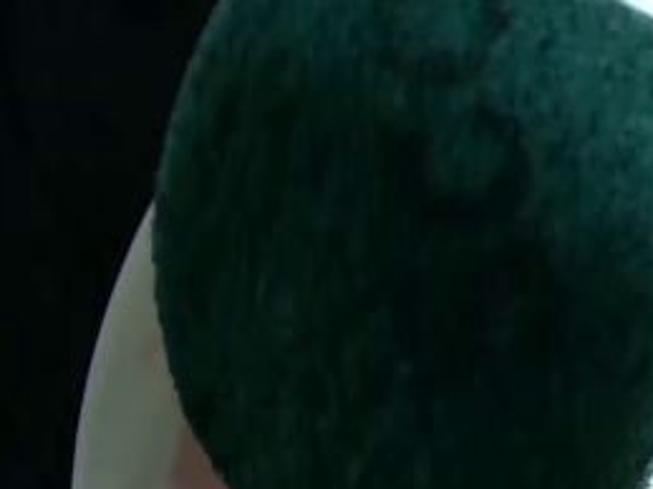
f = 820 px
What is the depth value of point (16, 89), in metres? 0.116 metres.
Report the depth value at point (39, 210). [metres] 0.117 metres.
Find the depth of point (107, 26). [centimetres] 11.7 centimetres.
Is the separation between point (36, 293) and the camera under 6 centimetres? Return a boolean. False
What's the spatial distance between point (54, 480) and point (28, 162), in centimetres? 4.4 centimetres.
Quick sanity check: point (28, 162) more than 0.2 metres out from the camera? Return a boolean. False
